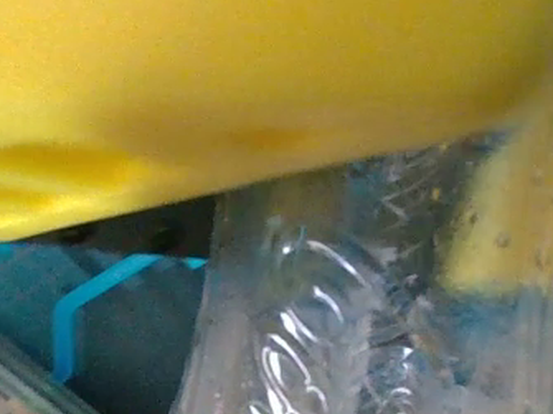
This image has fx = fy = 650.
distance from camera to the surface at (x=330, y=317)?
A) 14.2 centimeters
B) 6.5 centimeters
B
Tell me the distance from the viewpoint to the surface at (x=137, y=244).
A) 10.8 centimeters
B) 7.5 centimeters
A
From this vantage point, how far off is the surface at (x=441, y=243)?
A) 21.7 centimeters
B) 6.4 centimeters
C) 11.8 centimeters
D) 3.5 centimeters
B
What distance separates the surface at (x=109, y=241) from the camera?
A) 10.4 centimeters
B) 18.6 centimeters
A
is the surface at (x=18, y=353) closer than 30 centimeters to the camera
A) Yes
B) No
B
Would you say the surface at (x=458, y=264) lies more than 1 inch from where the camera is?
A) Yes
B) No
A
